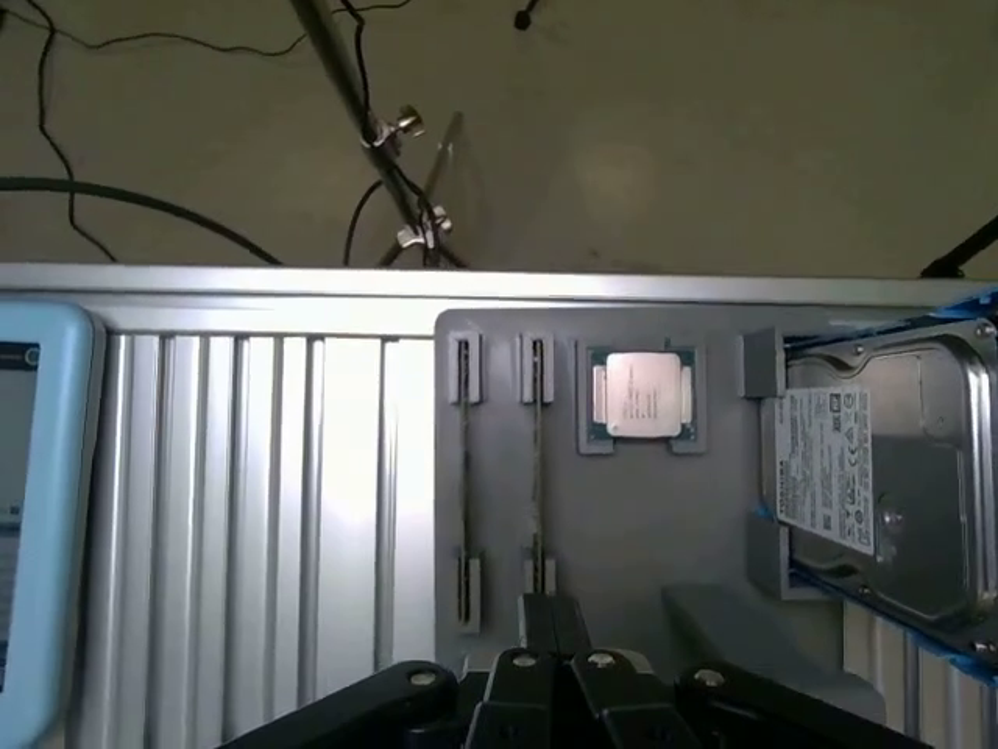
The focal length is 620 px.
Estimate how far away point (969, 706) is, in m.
0.32
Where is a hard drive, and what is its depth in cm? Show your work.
Position in the image: (878, 440)
Opposite edges: (880, 334), (880, 612)
Apparent span = 612 − 334 = 278 px
Actual span ≈ 10.0 cm
Distance = focal length × actual span / apparent span = 620 × 10.0 / 278 = 22.3 cm
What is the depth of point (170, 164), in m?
1.22
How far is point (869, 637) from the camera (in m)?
0.32
